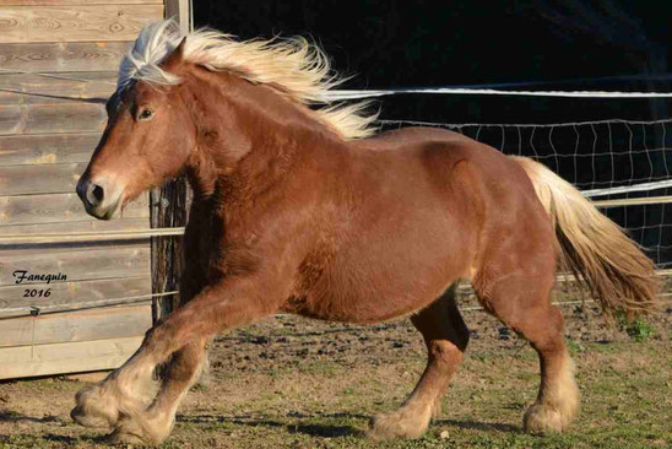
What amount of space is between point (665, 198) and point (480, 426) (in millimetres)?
6037

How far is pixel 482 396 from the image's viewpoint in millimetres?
14692

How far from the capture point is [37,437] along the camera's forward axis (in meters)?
11.8

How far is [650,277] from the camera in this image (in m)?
13.9

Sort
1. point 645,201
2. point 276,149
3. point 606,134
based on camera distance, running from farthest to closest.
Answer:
1. point 606,134
2. point 645,201
3. point 276,149

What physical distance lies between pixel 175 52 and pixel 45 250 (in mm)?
5106

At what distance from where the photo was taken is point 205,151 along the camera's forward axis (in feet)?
35.2

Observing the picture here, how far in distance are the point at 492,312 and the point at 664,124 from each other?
552 inches

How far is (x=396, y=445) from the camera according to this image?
11803mm

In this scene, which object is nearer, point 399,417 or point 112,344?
point 399,417

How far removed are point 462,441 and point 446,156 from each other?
144cm

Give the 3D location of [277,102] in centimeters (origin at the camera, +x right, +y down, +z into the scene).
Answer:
(-27, -57, 1119)

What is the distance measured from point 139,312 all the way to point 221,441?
430 cm

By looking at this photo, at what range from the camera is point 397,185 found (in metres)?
11.5

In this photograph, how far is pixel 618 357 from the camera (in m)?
17.1

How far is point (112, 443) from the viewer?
11.2m

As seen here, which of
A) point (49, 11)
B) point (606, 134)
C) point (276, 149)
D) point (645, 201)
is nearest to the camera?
point (276, 149)

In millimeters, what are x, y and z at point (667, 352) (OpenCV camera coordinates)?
(2427, 938, 17458)

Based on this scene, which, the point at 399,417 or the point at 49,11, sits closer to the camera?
the point at 399,417

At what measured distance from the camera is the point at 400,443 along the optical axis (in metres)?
11.9

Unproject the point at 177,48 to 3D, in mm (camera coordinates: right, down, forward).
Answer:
(-699, -774, 10482)

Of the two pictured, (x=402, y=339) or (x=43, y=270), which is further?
(x=402, y=339)

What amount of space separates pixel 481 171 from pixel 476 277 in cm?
54
